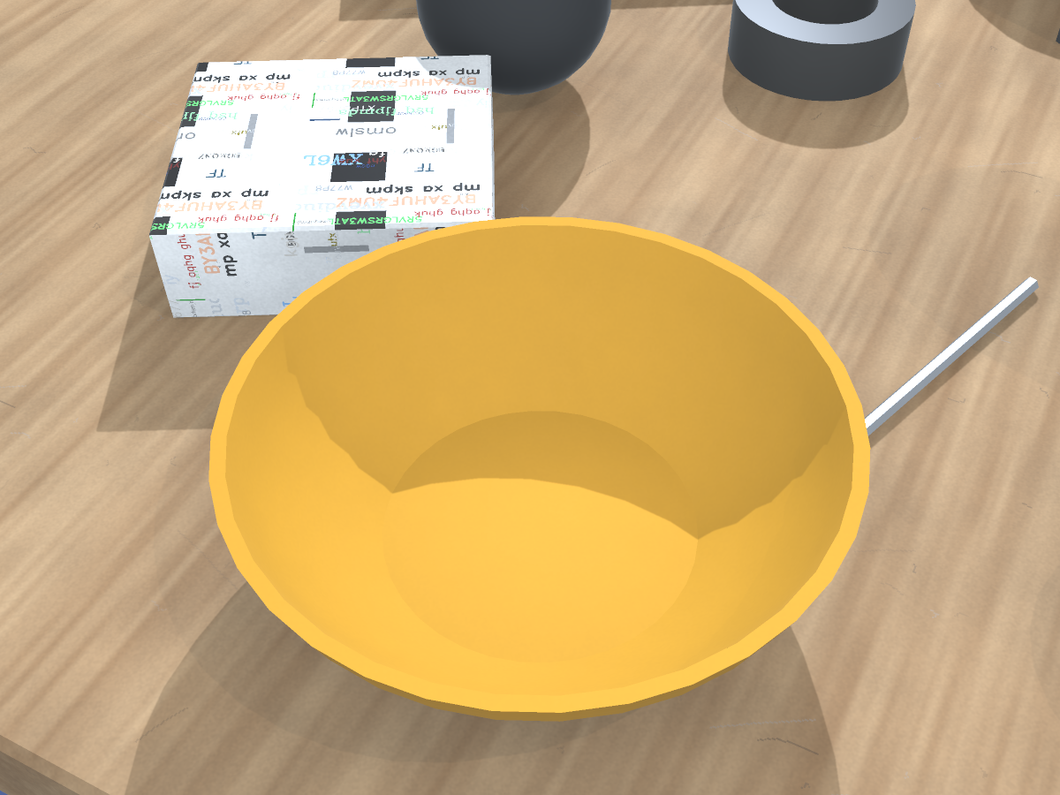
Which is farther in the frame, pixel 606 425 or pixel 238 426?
pixel 606 425

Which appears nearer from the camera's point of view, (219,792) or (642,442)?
(219,792)

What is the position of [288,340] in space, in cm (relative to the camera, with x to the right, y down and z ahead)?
(-5.0, -1.2, 26.0)

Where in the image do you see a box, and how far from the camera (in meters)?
(316,172), 0.308 meters

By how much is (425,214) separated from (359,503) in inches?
2.92

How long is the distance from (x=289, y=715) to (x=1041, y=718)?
5.54 inches

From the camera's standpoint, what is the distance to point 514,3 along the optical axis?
0.34 meters

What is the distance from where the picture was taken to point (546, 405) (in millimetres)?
285

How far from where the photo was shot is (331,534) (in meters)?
0.25

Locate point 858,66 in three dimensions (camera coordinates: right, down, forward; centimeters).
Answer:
(9.6, -9.6, 36.8)

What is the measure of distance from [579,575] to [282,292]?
0.354 ft

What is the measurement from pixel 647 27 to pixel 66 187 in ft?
0.61

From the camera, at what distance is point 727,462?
0.872 feet

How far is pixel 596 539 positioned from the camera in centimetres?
26.0

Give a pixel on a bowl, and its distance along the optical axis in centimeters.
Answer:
[539, 467], 27.4 centimeters

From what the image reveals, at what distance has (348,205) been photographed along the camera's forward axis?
29.9 cm

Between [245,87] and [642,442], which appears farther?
[245,87]

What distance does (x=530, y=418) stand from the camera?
28.4 centimetres

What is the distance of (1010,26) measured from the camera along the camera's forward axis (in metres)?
0.40
